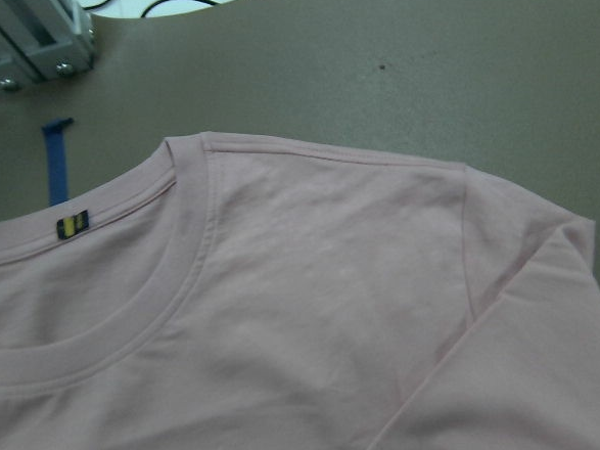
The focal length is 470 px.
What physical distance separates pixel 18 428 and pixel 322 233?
0.160 m

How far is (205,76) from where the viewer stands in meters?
0.270

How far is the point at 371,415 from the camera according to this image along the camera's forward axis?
195mm

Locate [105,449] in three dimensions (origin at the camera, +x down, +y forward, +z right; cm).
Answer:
(9.5, 20.1, -8.2)

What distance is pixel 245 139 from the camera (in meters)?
0.250

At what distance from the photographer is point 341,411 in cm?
19.7

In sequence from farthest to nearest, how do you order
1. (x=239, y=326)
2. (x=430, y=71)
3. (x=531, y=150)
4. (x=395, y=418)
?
1. (x=430, y=71)
2. (x=531, y=150)
3. (x=239, y=326)
4. (x=395, y=418)

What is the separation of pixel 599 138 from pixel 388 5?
0.137 meters

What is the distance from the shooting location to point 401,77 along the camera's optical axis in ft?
0.848

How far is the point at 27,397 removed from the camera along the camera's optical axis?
0.212 metres

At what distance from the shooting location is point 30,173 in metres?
0.257

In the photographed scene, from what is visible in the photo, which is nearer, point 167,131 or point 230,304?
point 230,304

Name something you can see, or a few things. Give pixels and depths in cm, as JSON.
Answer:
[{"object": "cloth", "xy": [313, 283], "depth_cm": 21.9}]

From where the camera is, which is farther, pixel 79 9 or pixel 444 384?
pixel 79 9

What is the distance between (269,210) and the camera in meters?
0.235

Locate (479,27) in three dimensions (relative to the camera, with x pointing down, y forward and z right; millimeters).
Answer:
(-112, 266, 102)

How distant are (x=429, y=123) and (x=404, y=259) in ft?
0.252

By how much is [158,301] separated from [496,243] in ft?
0.521
